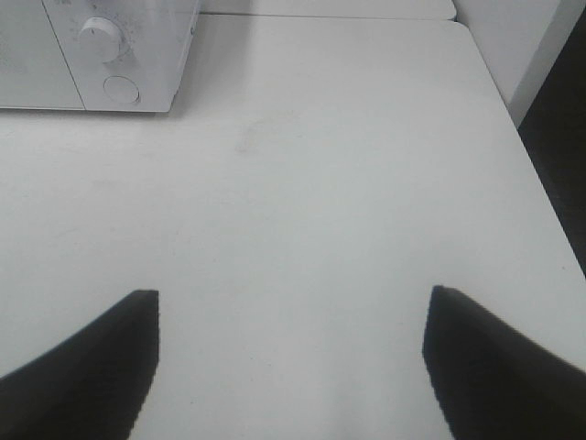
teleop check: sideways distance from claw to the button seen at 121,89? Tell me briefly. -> I'd say 0.173 m left.
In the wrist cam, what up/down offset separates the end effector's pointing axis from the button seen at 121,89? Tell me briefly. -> Move 0.009 m up.
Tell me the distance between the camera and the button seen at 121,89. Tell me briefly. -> Approximately 0.485 m.
